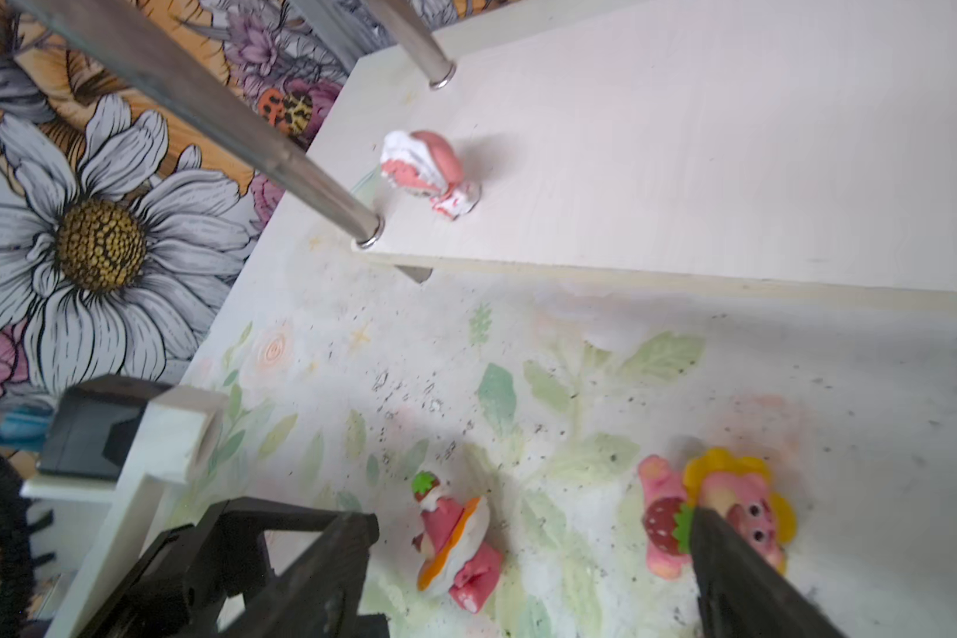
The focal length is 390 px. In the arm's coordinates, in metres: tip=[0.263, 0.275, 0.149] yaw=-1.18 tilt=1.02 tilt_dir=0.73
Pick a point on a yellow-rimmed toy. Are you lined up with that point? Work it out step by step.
Yellow-rimmed toy: at (750, 498)
Going straight down, the gripper lands at: (651, 525)
Offset right in the picture ≈ 0.051 m
Offset up in the picture ≈ 0.010 m
Picture right, in the arm's axes = (cos(yaw), sin(yaw)) = (cos(-1.18), sin(-1.18)) = (0.381, -0.925)
Picture up, in the arm's axes = (-sin(yaw), cos(yaw)) = (0.925, 0.381)
Move = offset right · picture right + offset up · picture up = 0.051 · (0.381, -0.925) + 0.010 · (0.925, 0.381) = (0.029, -0.043) m
New position = tip + move = (0.263, 0.275) + (0.029, -0.043) = (0.292, 0.232) m
Distance to move = √(0.029² + (-0.043)²) = 0.052 m
Lined up (within 0.02 m)? 0.052 ≥ 0.02, so no
